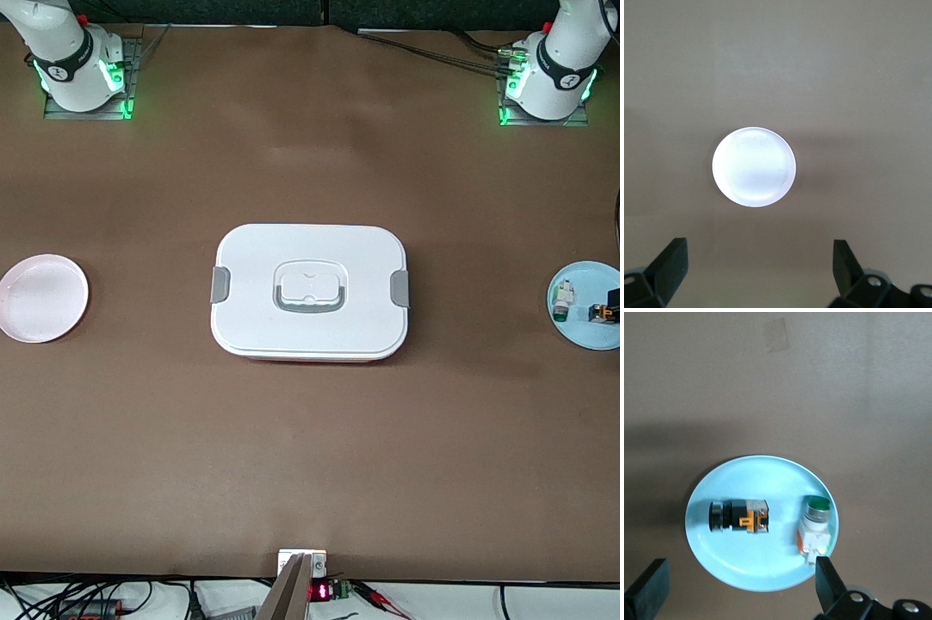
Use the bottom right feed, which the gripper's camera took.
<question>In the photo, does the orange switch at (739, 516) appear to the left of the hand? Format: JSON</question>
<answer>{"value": true}</answer>
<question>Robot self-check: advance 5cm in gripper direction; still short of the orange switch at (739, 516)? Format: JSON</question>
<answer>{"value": true}</answer>
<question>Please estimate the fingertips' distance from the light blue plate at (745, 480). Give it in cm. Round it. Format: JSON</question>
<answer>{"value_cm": 14}</answer>
